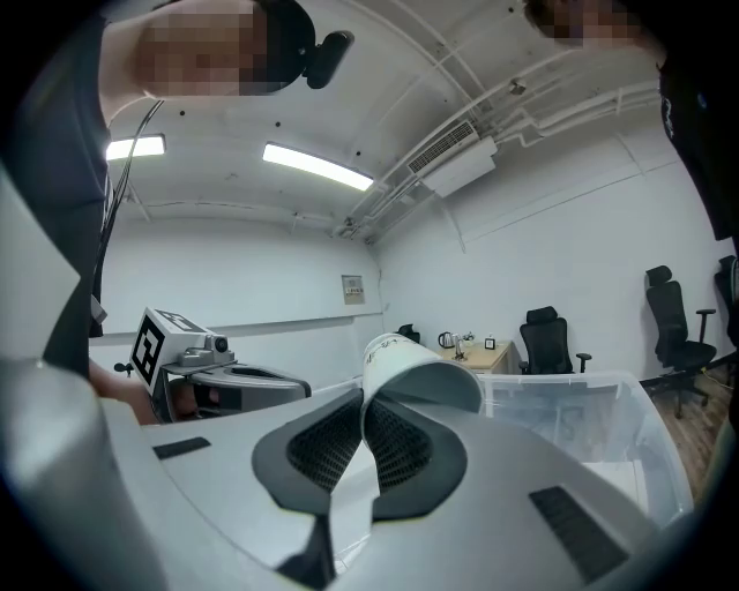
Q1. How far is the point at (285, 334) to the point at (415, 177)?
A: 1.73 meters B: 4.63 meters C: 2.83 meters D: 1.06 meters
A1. C: 2.83 meters

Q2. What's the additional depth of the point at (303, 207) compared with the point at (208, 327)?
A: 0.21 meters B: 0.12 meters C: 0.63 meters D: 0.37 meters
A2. C: 0.63 meters

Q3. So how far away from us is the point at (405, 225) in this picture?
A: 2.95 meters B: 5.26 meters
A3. A: 2.95 meters

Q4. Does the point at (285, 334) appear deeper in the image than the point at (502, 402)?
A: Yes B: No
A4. A: Yes

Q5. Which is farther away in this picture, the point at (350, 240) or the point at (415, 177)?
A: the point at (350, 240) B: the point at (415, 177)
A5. A: the point at (350, 240)

